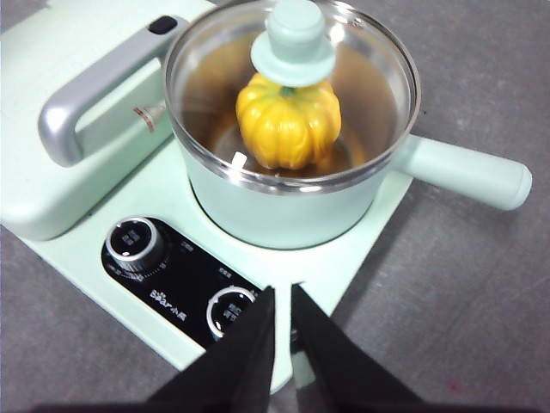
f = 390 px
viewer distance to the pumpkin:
27.4 cm
